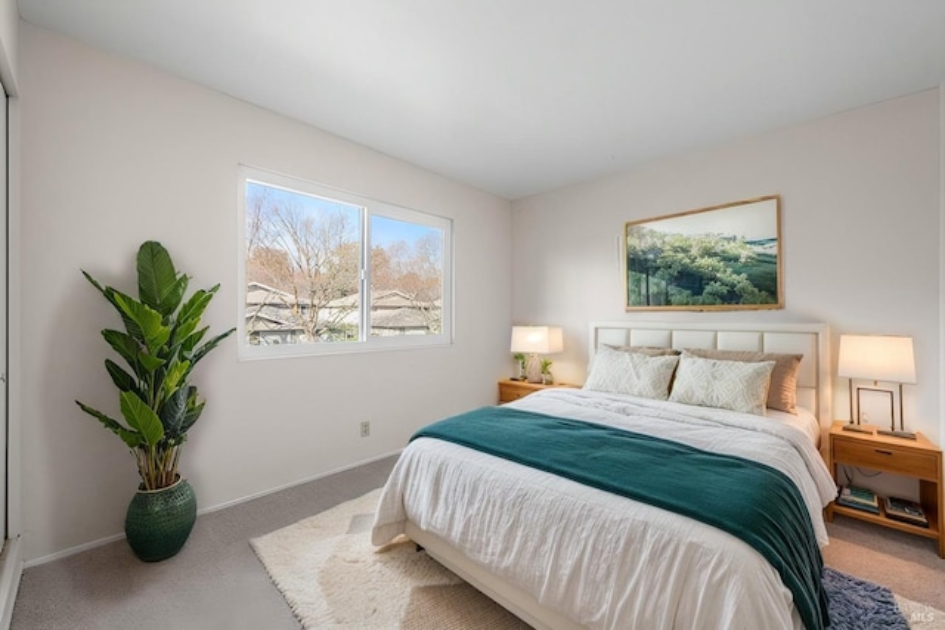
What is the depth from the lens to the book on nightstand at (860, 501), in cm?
238.5
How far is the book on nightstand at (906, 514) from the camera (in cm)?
226.8
